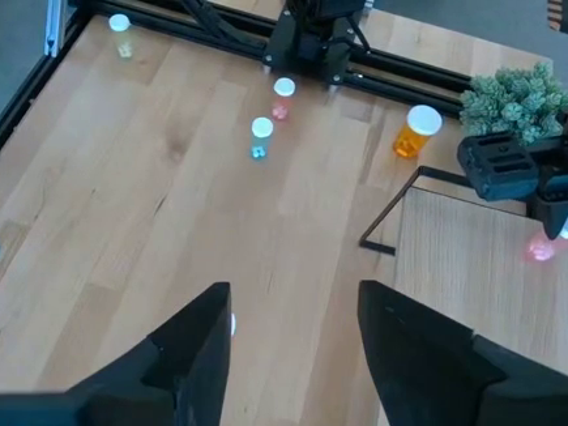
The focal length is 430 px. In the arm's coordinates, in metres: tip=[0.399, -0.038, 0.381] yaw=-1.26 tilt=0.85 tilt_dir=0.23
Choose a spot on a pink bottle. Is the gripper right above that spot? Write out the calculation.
Pink bottle: pixel (542, 247)
Spot straight below the gripper: (230, 419)
Gap right in the picture ≈ 0.272 m
Gap up in the picture ≈ 0.132 m
Picture right, in the arm's axes = (cos(yaw), sin(yaw)) = (cos(-1.26), sin(-1.26)) = (0.306, -0.952)
Picture up, in the arm's axes = (-sin(yaw), cos(yaw)) = (0.952, 0.306)
Move = gap right * picture right + gap up * picture up = 0.272 * (0.306, -0.952) + 0.132 * (0.952, 0.306) = (0.209, -0.219) m
Target = tip + move = (0.399, -0.038) + (0.209, -0.219) = (0.608, -0.257) m
Length of the move = sqrt(0.209^2 + (-0.219)^2) = 0.303 m
Lined up (within 0.02 m)? 0.303 >= 0.02, so no
